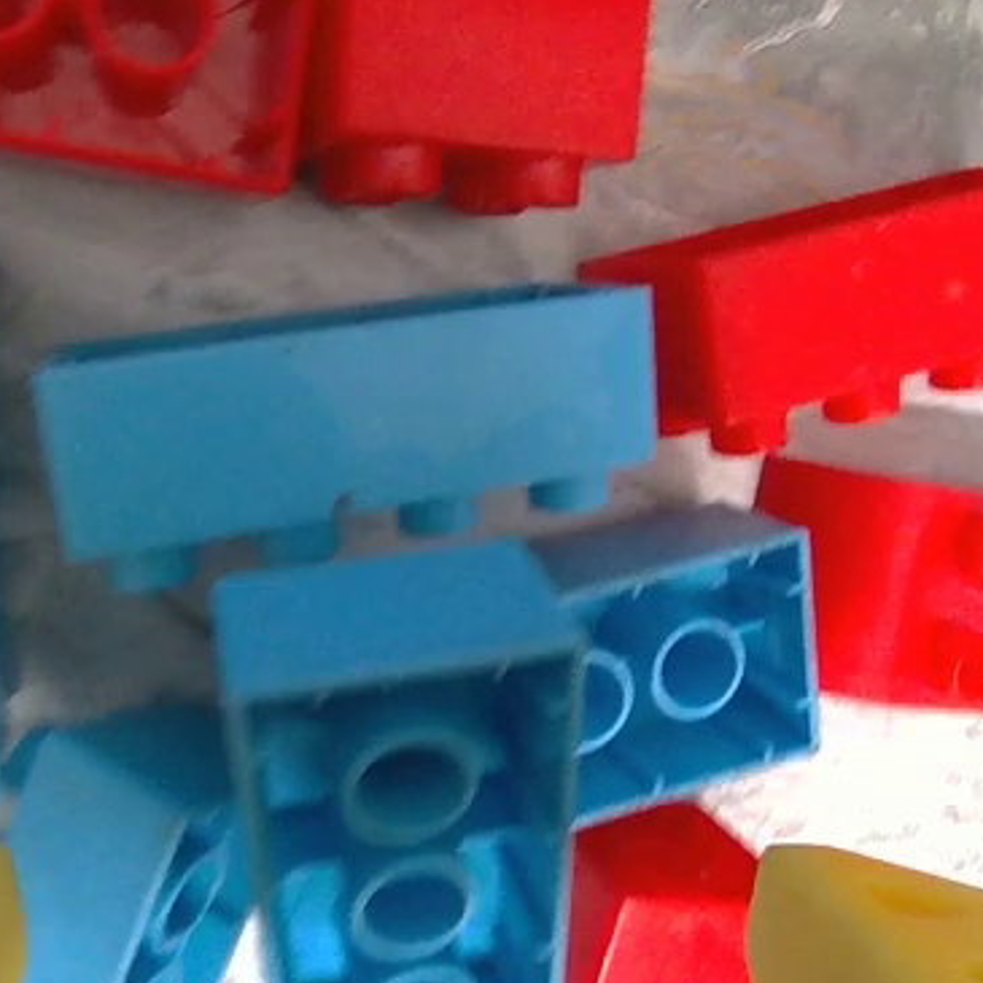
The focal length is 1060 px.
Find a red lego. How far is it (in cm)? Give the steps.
Location: (957, 596)
Edge pixels: (913, 701), (948, 488)
Span in the image = √((948 − 913)² + (701 − 488)²) = 216 px
Physical span ≈ 3.0 cm
Distance = focal length × physical span / span in the image = 1060 × 3.0 / 216 = 14.7 cm
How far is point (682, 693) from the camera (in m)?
0.136
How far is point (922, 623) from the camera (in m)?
0.146
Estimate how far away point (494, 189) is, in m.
0.114
